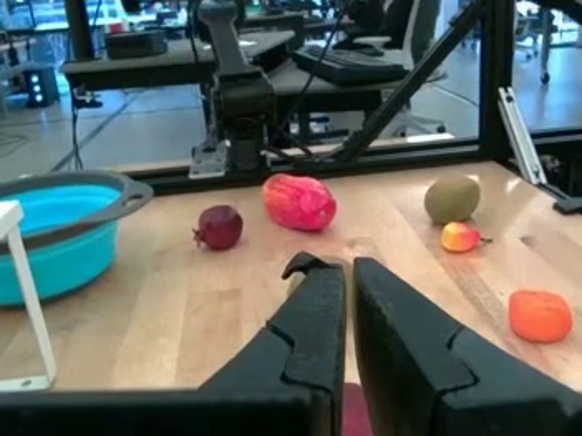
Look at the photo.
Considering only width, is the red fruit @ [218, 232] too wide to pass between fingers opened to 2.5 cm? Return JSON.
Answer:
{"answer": true}
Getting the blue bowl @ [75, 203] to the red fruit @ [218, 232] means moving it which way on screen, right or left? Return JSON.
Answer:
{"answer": "right"}
